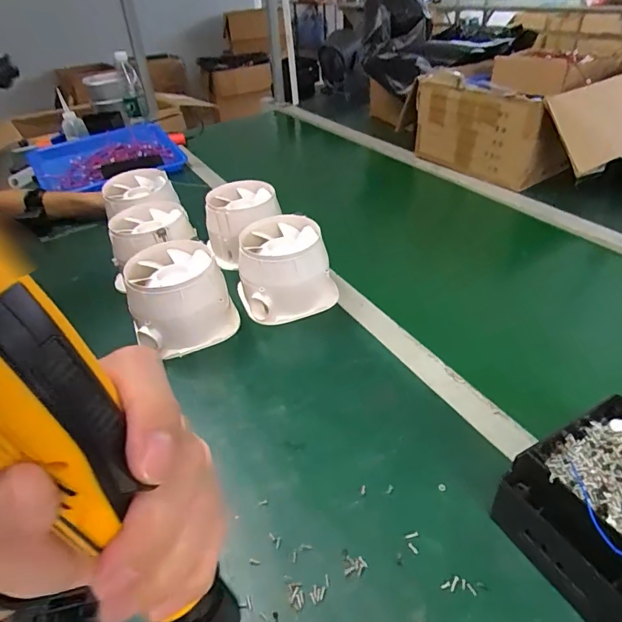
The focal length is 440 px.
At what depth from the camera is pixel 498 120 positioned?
2.756 feet

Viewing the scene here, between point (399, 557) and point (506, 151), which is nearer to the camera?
point (399, 557)

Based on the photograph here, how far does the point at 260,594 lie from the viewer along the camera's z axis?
1.121 feet

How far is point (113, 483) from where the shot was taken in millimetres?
136

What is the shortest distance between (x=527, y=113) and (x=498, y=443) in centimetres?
62.3

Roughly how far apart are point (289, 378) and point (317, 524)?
0.182 m

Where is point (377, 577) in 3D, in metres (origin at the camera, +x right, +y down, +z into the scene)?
(0.053, 0.211, 0.348)

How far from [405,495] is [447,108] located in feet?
2.676

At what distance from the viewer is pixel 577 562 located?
0.318 meters

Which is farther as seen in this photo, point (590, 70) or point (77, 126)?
point (77, 126)

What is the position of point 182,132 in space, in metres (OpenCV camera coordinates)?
(-0.414, -0.575, 1.417)

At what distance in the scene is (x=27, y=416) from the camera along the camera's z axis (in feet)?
0.372

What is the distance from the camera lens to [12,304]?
0.110m

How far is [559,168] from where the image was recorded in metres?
0.851

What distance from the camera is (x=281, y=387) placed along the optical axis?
523mm

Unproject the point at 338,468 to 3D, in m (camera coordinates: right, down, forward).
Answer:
(0.027, 0.153, 0.429)

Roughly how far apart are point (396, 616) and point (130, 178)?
835 millimetres

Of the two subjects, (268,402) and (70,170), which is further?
(70,170)

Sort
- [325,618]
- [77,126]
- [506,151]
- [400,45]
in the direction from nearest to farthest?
[325,618] → [506,151] → [400,45] → [77,126]

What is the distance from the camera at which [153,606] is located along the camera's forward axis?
156 mm

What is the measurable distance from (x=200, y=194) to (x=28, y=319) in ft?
3.471

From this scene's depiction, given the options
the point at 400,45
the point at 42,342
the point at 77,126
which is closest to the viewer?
the point at 42,342

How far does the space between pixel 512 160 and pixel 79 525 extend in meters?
0.918
